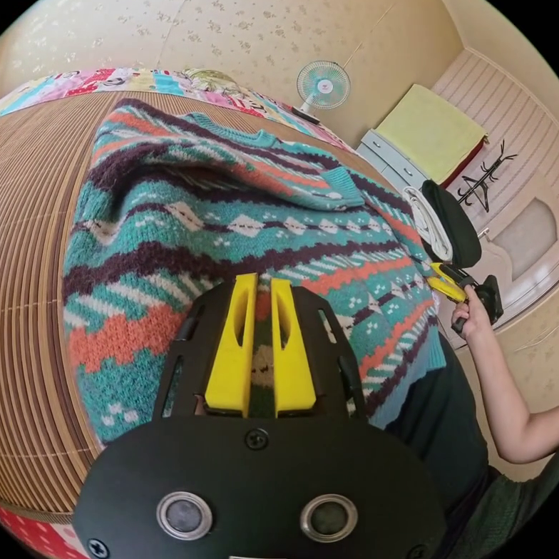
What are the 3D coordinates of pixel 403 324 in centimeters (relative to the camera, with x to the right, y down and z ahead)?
(18.5, 6.6, 26.4)

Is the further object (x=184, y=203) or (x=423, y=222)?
(x=423, y=222)

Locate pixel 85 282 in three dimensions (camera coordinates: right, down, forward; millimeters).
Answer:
(-143, 2, 106)

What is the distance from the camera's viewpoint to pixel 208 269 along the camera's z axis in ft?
0.60

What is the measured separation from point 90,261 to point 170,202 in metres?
0.10

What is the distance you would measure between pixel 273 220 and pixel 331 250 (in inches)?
3.85

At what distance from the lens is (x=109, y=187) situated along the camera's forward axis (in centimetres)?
13.8

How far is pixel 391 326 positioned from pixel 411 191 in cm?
77.0

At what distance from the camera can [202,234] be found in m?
0.20

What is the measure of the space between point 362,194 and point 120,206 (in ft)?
1.66

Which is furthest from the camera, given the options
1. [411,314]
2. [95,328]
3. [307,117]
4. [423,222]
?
[307,117]

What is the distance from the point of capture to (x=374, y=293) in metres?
0.28

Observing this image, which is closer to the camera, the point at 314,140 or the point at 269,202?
the point at 269,202

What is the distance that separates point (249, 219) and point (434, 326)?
450 millimetres

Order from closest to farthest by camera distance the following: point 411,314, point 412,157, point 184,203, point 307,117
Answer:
point 184,203
point 411,314
point 307,117
point 412,157

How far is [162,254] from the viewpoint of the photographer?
141 millimetres

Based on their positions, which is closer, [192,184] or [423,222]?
[192,184]

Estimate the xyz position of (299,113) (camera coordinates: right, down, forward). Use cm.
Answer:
(18.4, -134.0, 130.7)

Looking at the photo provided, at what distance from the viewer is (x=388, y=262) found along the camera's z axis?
0.37 m

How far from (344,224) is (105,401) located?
16.74 inches

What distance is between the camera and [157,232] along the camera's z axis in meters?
0.15

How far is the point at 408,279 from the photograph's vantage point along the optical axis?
0.37 metres

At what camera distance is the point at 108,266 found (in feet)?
0.39
